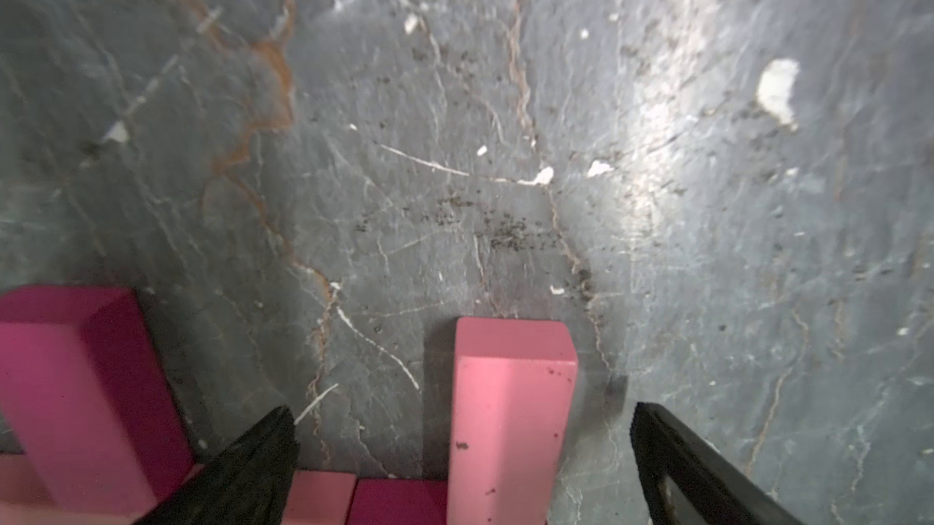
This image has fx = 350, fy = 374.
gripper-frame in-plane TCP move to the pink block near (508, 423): Right 1 cm; up 1 cm
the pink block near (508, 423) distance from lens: 9 cm
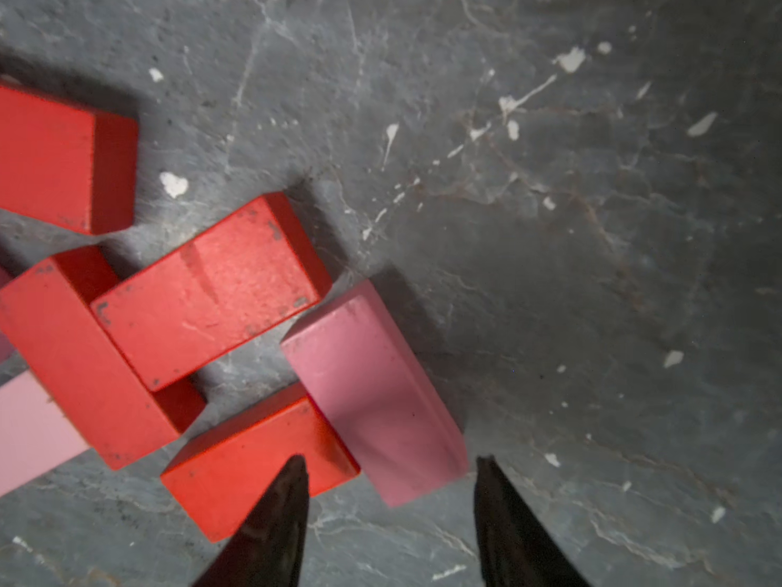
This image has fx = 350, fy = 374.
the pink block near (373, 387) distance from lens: 10 cm
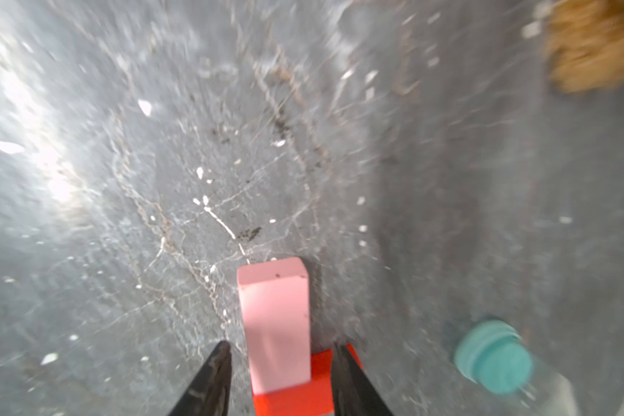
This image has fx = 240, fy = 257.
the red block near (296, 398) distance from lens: 12 cm
